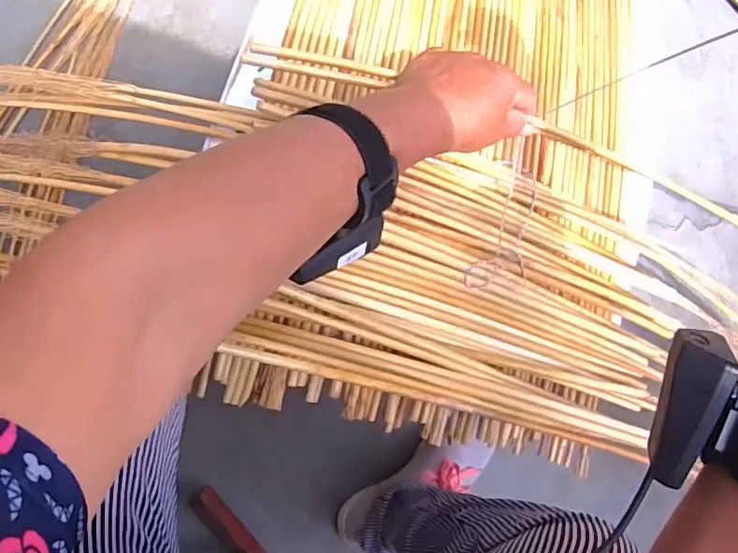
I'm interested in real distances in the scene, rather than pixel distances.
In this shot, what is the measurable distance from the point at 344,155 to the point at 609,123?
40.4 centimetres

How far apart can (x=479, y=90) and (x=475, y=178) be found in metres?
0.141

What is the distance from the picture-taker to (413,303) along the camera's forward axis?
48.1cm

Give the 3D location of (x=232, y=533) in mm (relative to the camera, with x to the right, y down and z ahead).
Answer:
(-166, 322, 659)

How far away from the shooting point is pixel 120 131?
27.06 inches

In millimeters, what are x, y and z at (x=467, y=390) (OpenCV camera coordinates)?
(84, 92, 471)

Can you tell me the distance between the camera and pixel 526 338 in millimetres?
508

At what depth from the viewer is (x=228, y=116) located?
0.472 meters

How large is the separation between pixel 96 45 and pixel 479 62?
53.7 cm

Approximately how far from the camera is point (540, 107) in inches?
20.98

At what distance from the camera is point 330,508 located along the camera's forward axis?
72.0 centimetres

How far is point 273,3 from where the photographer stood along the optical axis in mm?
490

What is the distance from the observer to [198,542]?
65.4 cm

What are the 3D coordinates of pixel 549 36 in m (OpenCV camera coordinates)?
(0.194, -0.253, 0.544)

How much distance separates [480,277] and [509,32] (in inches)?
9.94

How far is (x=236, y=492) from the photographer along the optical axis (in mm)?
698

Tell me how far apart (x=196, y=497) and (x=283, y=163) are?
55.7 centimetres
